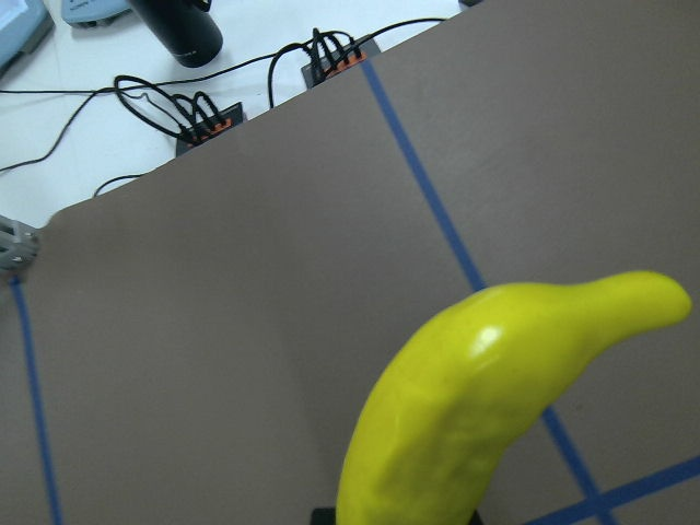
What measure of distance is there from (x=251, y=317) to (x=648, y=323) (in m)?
0.336

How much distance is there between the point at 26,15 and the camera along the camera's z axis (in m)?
0.736

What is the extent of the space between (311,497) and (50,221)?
0.376m

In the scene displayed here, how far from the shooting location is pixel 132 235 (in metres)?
0.480

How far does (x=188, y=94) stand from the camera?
0.657m

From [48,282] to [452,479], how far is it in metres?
0.487

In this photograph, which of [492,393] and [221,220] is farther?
[221,220]

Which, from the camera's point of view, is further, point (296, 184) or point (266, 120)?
point (266, 120)

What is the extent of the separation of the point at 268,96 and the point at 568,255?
0.412 meters

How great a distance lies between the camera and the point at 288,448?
38.0cm

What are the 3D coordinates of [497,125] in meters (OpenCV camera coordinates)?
(0.120, -0.111, 0.413)

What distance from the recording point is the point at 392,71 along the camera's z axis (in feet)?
1.495

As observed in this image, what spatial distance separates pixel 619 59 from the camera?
401 mm

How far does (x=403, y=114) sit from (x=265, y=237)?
0.529 feet

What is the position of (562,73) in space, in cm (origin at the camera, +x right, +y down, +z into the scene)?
(17.3, -15.2, 41.1)

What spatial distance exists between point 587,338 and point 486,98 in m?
0.343

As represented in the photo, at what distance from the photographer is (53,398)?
0.450 metres

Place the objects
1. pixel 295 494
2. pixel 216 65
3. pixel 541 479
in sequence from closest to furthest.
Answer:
pixel 541 479
pixel 295 494
pixel 216 65

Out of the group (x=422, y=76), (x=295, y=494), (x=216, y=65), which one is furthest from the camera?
(x=216, y=65)

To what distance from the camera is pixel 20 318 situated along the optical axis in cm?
48.7

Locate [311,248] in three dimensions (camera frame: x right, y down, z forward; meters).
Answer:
(-0.033, -0.010, 0.425)

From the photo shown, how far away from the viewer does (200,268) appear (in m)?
0.449

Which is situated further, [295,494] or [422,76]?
[422,76]
